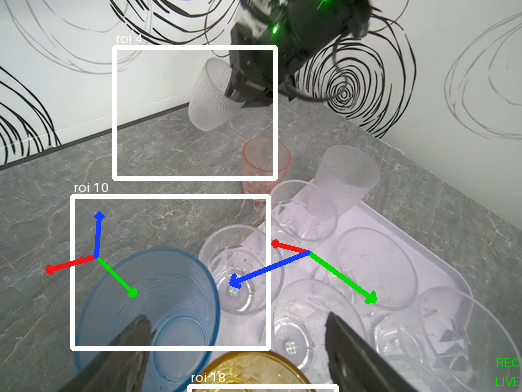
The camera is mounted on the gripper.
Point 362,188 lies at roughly 12 inches from the camera.
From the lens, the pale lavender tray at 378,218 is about 15 inches away.
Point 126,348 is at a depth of 3 inches.
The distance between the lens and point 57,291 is 9 inches.
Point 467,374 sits 9 inches from the camera.
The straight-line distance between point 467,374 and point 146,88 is 25 inches.
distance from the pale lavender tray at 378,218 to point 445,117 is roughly 12 inches
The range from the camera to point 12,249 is 10 inches.
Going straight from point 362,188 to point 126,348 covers 11 inches.
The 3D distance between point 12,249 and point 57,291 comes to 4 inches.
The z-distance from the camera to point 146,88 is 18 inches.
